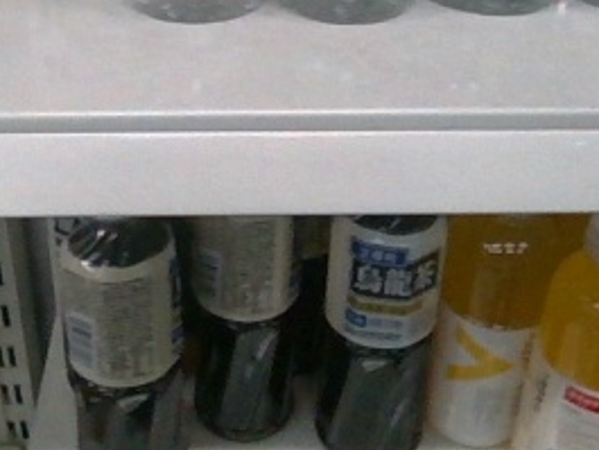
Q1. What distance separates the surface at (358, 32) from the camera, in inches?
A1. approximately 14.6 in

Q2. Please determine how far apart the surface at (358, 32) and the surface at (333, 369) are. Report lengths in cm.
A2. approximately 22.8 cm

